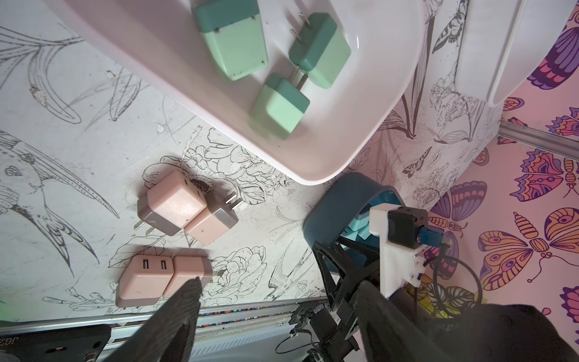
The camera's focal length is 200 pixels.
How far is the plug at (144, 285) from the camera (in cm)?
20.4
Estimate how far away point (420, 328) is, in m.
0.068
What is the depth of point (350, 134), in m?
0.221
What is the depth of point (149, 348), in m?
0.060
